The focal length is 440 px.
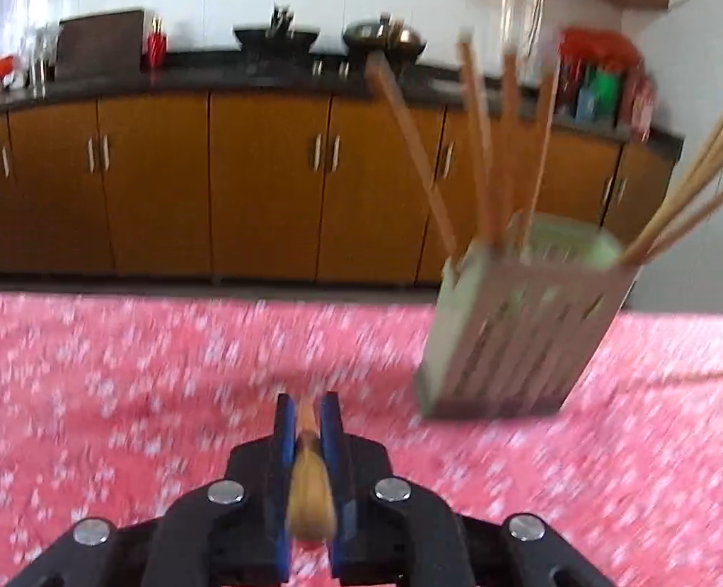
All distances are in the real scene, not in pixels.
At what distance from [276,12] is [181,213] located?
759mm

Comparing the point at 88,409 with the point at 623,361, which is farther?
the point at 623,361

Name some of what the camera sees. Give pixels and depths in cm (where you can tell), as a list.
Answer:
- pale slotted utensil holder (515, 334): 27.3 cm
- wooden chopstick (309, 491)
- red floral tablecloth (61, 404): 25.6 cm

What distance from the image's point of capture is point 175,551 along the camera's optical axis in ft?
0.184

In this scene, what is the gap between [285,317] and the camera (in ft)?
1.296

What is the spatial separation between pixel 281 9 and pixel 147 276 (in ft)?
3.493

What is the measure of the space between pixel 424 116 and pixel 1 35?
200.1cm

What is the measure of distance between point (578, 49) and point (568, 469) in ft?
6.673

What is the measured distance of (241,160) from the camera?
1302 millimetres

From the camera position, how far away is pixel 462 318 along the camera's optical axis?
0.263m

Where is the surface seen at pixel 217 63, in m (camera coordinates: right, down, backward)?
(-0.574, -0.973, -1.566)

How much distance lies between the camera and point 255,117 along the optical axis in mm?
1237

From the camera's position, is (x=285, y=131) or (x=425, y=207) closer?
(x=285, y=131)

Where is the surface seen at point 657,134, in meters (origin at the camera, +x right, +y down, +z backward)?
(1.401, -0.731, -1.578)

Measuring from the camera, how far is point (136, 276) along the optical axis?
4.786 feet

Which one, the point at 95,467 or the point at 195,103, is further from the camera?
the point at 195,103

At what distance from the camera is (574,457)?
0.965 feet

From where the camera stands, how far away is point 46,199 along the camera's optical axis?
4.003ft
